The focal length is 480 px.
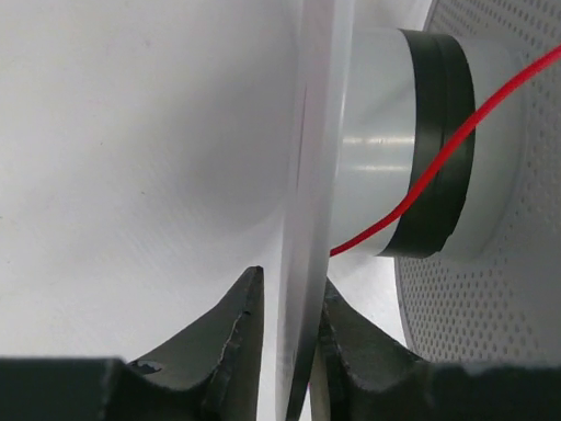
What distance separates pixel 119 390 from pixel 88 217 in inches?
10.81

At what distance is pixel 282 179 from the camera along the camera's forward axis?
28.0 centimetres

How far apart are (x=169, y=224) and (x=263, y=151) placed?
0.235 ft

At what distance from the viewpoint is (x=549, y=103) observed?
134 millimetres

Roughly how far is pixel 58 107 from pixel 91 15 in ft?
0.182

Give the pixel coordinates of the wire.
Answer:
[526,74]

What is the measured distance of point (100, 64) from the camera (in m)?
0.271

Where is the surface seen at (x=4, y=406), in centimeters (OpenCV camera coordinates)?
(-1.8, 1.3, 3.0)

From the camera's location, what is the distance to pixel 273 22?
0.267 m

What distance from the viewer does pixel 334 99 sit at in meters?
0.084

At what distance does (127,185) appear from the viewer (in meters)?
0.282

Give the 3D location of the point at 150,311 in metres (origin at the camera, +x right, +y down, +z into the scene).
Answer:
(-0.082, 0.064, 0.294)

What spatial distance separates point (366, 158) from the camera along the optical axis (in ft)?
0.464

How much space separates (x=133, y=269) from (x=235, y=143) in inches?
3.91

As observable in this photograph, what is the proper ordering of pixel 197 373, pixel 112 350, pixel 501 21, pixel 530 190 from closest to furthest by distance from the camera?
1. pixel 197 373
2. pixel 530 190
3. pixel 501 21
4. pixel 112 350

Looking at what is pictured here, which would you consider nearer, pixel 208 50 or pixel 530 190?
pixel 530 190

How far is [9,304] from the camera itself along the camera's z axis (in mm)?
293

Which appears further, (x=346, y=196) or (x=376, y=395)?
(x=346, y=196)
